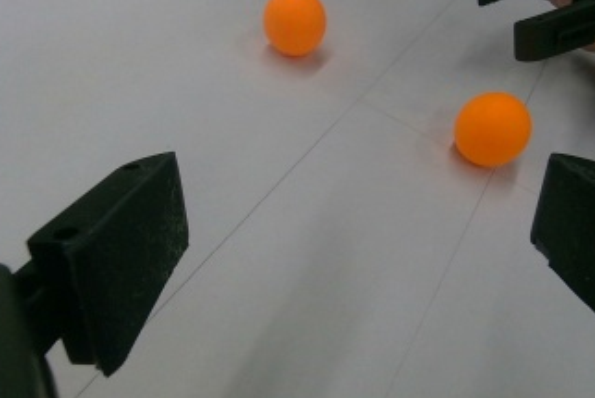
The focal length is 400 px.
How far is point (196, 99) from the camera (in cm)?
22.8
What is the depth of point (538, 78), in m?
0.299
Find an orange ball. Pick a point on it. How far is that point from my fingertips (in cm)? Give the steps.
Where the fingertips would meet: pixel (351, 189), depth ≈ 10.8 cm
Orange ball: pixel (294, 13), depth ≈ 23.6 cm
Ahead = object depth − fingertip depth = 23.6 − 10.8 = 12.8 cm
Right of the fingertips ≈ -2.8 cm
Down from the fingertips ≈ -11.0 cm
Straight-line distance = √(ahead² + right² + down²) = √(12.8² + (-2.8)² + (-11.0)²) = 17.1 cm
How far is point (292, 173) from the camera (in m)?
0.209
